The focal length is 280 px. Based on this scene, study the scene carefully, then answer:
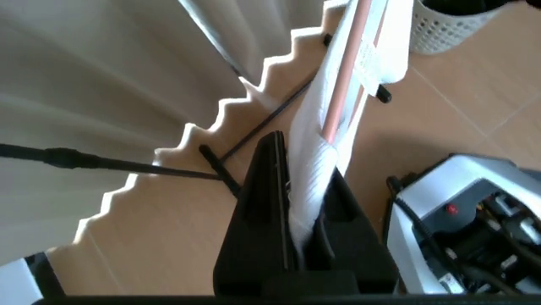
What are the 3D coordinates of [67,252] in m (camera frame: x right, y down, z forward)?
(-1.075, 0.526, 1.455)

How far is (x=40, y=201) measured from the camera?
1.008 metres

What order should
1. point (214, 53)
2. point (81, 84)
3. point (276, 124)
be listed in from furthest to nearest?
point (276, 124) → point (214, 53) → point (81, 84)

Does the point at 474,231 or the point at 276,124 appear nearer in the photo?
the point at 474,231

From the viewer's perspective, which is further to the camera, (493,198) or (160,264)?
(160,264)

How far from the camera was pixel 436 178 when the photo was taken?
876 millimetres

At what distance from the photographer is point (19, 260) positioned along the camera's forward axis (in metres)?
1.362

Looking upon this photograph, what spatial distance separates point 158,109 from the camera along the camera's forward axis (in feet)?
3.496

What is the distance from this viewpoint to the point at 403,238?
827 mm

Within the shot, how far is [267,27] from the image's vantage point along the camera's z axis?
106.9cm

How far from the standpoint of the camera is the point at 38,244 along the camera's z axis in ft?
4.107

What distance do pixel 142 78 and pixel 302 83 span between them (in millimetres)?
716

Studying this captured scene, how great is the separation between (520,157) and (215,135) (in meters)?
1.271

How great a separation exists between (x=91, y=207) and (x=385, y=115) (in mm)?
1455

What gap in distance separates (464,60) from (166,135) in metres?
1.337

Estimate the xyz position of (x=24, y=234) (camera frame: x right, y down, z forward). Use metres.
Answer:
(-0.995, 0.328, 1.110)

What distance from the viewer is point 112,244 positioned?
1.400 meters

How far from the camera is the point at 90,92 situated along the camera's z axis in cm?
77.2

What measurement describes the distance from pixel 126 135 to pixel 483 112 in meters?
1.425

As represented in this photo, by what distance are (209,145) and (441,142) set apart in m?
1.028

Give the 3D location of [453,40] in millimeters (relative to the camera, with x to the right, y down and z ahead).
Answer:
(698, -427, 1026)

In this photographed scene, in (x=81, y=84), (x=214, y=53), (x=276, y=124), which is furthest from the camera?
(x=276, y=124)
